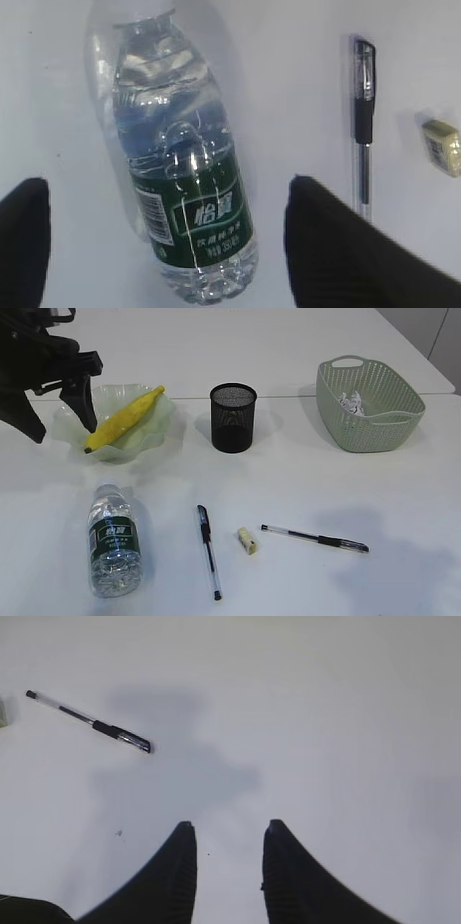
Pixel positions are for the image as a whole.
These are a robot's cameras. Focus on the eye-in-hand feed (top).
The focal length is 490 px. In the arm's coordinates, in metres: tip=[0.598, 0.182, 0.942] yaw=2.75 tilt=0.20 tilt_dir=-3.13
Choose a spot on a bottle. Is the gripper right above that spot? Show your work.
Bottle: at (174, 190)
Where the gripper would land: (117, 69)
Offset right in the picture ≈ 0.026 m
Offset up in the picture ≈ -0.057 m
Picture right, in the arm's axes = (cos(yaw), sin(yaw)) = (cos(2.75), sin(2.75)) = (-0.924, 0.382)
Picture up, in the arm's axes = (-sin(yaw), cos(yaw)) = (-0.382, -0.924)
Move = offset right × picture right + offset up × picture up = 0.026 × (-0.924, 0.382) + (-0.057) × (-0.382, -0.924) = (-0.002, 0.063) m
New position = tip + move = (0.598, 0.182) + (-0.002, 0.063) = (0.596, 0.245) m
Length of the move = √((-0.002)² + 0.063²) = 0.063 m
Lined up (within 0.02 m)? 0.063 ≥ 0.02, so no
